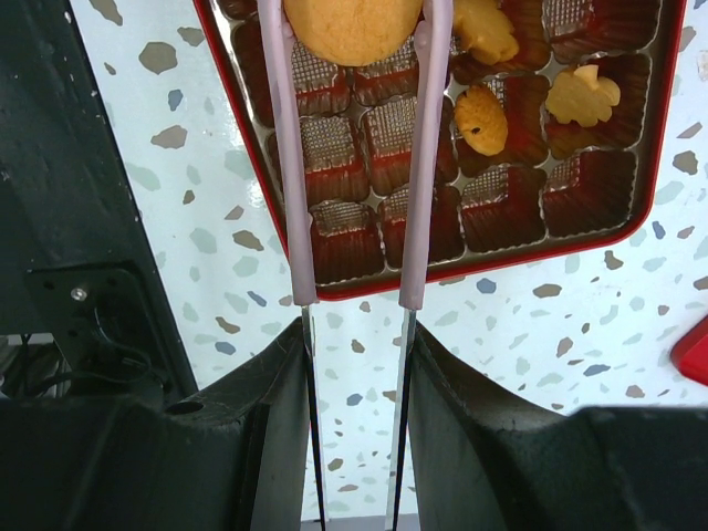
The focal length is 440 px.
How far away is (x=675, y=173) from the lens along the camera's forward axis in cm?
26.6

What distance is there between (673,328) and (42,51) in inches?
17.56

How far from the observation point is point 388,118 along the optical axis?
236mm

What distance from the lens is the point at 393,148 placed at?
0.244 m

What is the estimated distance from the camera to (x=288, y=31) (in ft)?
0.380

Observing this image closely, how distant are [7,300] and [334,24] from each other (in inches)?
11.39

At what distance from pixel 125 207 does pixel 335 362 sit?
0.182m

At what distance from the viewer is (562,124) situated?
235 millimetres

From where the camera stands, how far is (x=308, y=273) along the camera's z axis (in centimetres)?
11.8

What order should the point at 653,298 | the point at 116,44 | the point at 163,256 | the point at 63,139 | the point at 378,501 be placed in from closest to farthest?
the point at 116,44, the point at 63,139, the point at 163,256, the point at 653,298, the point at 378,501

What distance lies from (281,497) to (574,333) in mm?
306

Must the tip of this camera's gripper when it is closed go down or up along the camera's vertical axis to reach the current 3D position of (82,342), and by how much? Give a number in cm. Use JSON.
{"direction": "down", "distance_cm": 3.1}

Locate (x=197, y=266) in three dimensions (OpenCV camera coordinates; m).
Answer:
(-0.109, -0.004, 0.285)

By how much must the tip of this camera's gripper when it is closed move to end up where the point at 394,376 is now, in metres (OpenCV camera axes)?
(0.027, 0.066, 0.202)

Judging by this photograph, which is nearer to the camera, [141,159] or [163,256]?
[141,159]

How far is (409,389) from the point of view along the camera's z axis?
13.1cm

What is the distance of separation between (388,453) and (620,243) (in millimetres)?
267

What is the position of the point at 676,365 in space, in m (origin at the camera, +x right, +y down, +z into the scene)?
(0.253, 0.075, 0.347)

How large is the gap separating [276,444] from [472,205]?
214 mm

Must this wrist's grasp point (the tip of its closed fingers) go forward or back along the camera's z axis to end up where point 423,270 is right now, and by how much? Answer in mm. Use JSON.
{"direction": "back", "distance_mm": 29}

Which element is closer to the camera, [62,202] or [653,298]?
[62,202]

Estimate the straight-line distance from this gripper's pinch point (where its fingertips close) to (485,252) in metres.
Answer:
0.108

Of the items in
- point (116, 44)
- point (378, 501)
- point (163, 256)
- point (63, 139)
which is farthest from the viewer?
point (378, 501)

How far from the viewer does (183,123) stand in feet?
0.773

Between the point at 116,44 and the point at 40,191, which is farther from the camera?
the point at 40,191

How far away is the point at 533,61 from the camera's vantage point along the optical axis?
0.614ft

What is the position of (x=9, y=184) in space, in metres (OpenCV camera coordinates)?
(-0.200, -0.050, 0.243)
